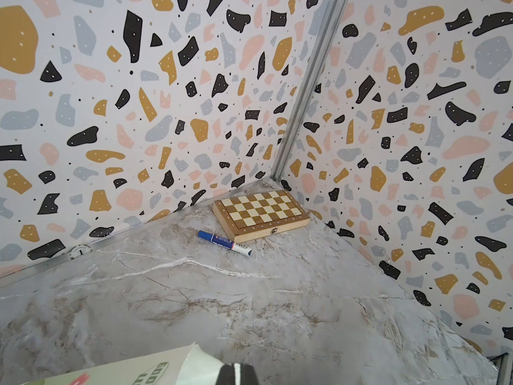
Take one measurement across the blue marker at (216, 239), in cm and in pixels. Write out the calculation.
Physical size ≈ 12.9 cm
Endpoints: (198, 232), (251, 253)
Size in the image = √((251 - 198)² + (253 - 232)²) = 57 px
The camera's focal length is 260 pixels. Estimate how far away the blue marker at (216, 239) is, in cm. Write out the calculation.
Depth = focal length × physical size / size in the image = 260 × 12.9 / 57 = 58.8 cm
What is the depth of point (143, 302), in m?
0.473
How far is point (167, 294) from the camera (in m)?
0.494
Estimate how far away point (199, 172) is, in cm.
65.6
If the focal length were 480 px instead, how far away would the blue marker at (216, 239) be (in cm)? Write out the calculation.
Depth = focal length × physical size / size in the image = 480 × 12.9 / 57 = 108.6 cm
